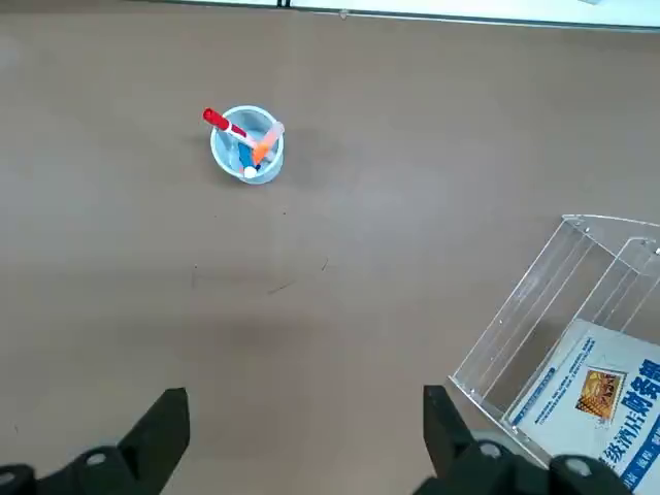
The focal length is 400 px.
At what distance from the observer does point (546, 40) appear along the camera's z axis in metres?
0.612

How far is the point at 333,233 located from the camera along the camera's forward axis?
23.93 inches

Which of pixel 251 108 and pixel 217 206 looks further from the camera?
pixel 217 206

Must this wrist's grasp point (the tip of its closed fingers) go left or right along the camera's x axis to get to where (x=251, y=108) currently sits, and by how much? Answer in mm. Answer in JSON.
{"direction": "left", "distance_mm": 92}

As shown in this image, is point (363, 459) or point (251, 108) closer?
point (251, 108)

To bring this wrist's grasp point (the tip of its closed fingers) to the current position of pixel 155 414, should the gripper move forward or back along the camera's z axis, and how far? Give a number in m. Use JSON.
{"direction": "back", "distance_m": 0.035}

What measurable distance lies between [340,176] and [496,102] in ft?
0.878

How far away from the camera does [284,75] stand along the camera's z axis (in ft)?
1.952

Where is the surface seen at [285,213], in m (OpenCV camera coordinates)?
(-0.070, -0.053, 0.603)

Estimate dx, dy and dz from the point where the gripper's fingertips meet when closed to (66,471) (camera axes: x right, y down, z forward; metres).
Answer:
(-0.054, -0.002, -0.062)

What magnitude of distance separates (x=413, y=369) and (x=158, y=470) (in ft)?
1.803

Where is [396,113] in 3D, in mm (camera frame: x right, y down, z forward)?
(99, -206, 606)

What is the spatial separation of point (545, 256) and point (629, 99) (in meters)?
0.280

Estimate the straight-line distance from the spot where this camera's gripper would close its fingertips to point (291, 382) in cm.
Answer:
48.4

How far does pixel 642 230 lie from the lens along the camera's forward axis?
62.5cm

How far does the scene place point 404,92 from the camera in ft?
1.985

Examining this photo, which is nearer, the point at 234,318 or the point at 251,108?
the point at 251,108

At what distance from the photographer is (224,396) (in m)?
0.608

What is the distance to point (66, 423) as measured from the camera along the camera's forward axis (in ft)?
1.957

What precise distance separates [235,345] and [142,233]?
21.8 cm

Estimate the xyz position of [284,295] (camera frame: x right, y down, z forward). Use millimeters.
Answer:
(-72, 70, 608)

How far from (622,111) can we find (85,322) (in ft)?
2.915

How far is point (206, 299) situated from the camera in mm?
601

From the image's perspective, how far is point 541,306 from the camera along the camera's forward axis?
62.7 cm

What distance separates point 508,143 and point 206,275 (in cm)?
50.6
